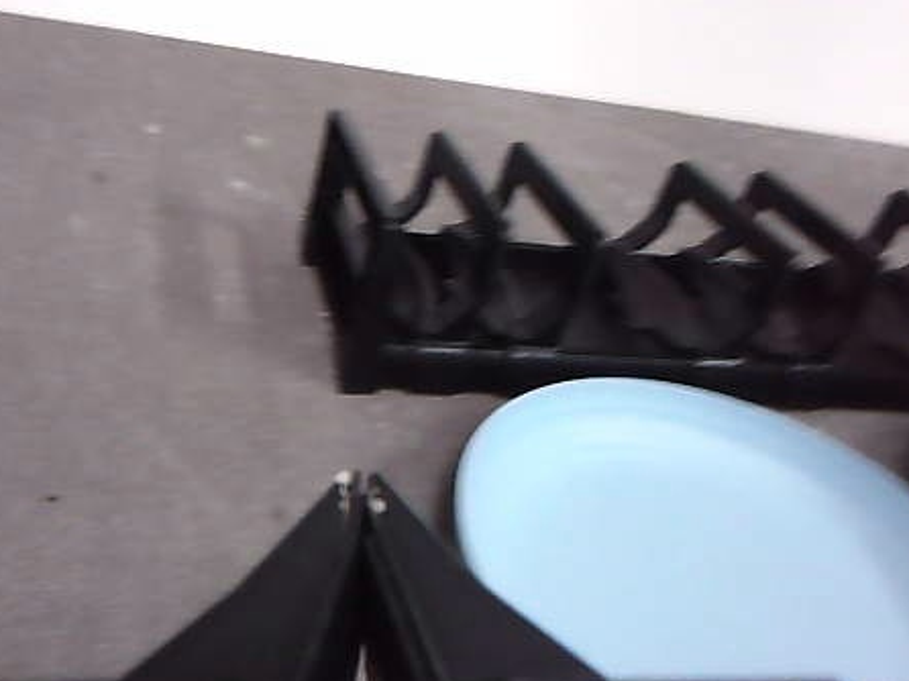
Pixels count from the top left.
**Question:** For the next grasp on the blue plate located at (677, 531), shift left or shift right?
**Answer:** right

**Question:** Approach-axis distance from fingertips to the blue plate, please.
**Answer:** 183 mm

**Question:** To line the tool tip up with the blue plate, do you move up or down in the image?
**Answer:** down

